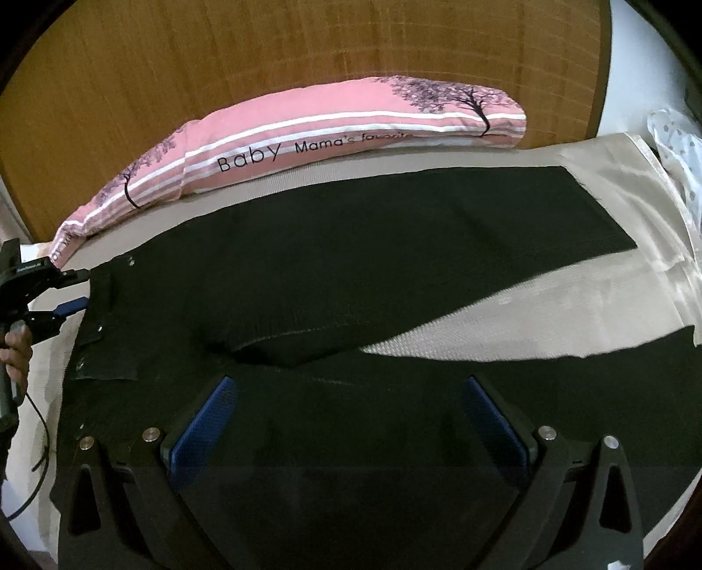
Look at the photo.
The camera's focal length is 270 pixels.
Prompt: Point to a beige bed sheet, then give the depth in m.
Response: column 548, row 307, 0.188 metres

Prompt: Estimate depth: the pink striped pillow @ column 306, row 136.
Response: 0.314 metres

